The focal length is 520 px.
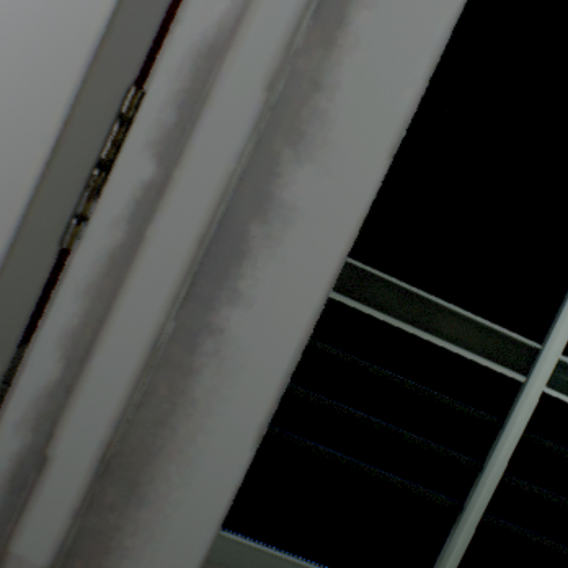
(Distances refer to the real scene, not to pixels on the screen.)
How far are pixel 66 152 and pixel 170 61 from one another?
131 millimetres

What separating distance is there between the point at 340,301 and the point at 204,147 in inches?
42.1

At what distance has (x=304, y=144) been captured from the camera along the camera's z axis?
520 millimetres

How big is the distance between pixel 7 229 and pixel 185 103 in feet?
0.63

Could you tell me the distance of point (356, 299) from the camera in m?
1.51

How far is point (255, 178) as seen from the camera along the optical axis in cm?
53

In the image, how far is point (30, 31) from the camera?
1.56 feet

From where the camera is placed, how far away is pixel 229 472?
583mm

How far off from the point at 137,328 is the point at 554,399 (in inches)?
55.7

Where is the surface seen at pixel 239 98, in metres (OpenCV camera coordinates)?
(-0.04, -0.17, 0.49)

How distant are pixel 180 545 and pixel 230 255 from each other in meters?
0.31

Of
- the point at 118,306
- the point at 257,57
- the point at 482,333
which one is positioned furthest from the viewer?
the point at 482,333

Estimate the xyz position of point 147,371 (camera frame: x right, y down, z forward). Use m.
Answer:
(-0.13, 0.08, 0.55)

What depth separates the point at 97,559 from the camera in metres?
0.61

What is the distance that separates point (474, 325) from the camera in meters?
1.49

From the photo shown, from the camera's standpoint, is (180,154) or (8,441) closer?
(180,154)

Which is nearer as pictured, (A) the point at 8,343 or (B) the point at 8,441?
(A) the point at 8,343

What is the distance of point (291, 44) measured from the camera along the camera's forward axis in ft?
1.56

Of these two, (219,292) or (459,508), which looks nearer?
(219,292)

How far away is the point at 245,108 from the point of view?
488 mm

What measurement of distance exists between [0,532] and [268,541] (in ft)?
3.92

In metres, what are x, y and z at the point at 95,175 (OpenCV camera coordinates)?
(-0.18, -0.11, 0.53)

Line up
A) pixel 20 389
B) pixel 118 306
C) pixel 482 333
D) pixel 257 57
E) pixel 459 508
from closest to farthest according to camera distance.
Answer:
pixel 257 57 → pixel 118 306 → pixel 20 389 → pixel 482 333 → pixel 459 508
